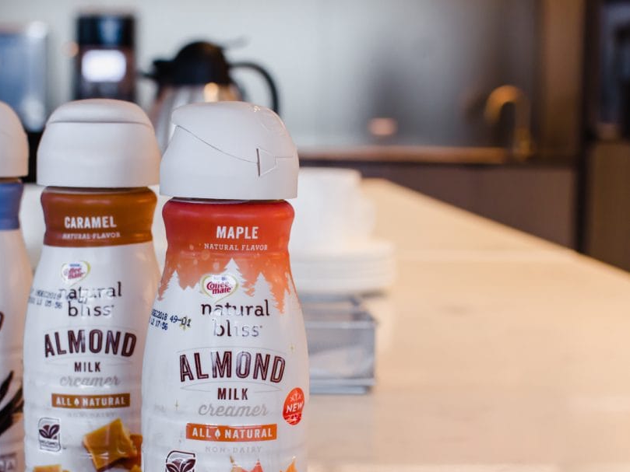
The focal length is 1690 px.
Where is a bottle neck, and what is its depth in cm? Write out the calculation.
Pixel: (228, 225)
Edge pixels: (165, 225), (290, 228)
Size in the image = √((290 - 165)² + (228 - 225)²) = 125 px
True size ≈ 5.3 cm
Depth = focal length · true size / size in the image = 1690 · 5.3 / 125 = 71.7 cm
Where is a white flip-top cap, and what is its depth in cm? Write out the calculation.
Pixel: (229, 154)
Edge pixels: (165, 150), (297, 159)
Size in the image = √((297 - 165)² + (159 - 150)²) = 132 px
True size ≈ 5.5 cm
Depth = focal length · true size / size in the image = 1690 · 5.5 / 132 = 70.4 cm
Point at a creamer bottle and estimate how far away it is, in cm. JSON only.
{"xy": [227, 353], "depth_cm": 70.9}
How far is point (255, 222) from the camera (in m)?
0.710
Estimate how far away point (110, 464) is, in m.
0.778
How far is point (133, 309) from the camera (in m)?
0.780
